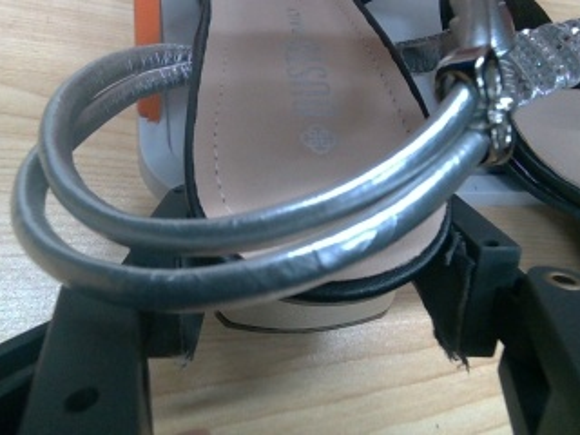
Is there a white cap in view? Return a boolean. False
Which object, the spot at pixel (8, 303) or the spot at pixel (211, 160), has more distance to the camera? The spot at pixel (8, 303).
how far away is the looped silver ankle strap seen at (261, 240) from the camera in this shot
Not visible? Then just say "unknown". Approximately 6.1 cm.
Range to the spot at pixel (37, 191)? Approximately 7.3 cm.
